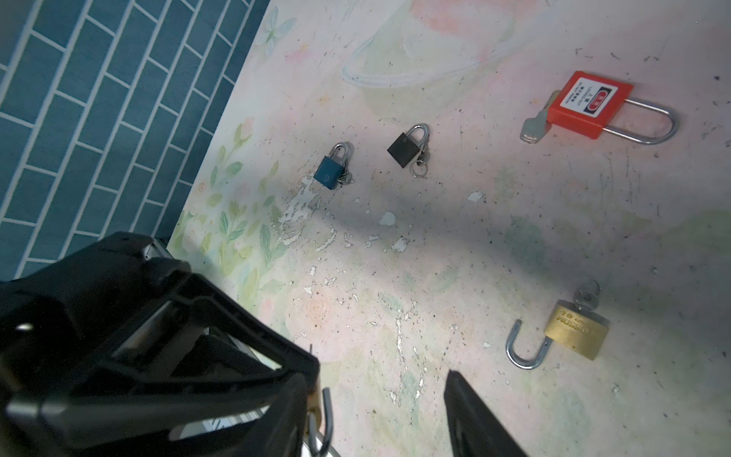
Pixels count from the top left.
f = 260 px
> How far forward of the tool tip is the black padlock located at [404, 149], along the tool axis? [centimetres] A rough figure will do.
Something like 26 cm.
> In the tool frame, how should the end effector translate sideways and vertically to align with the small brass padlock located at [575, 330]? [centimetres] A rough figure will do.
It's 16 cm right and 6 cm down.
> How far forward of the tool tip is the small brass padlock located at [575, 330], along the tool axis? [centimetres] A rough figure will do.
Something like 9 cm.
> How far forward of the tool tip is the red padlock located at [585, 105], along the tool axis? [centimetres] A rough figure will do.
Something like 18 cm.
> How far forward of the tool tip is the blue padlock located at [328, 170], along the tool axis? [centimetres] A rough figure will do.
Something like 30 cm.
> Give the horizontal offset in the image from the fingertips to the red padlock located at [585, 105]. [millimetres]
Maybe 186 mm right.
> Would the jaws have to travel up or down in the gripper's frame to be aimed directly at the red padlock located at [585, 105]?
You'd move up.
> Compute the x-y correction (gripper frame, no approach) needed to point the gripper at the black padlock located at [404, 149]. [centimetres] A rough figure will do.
You'd move 4 cm right and 4 cm up.
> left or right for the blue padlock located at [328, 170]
Left, no doubt.
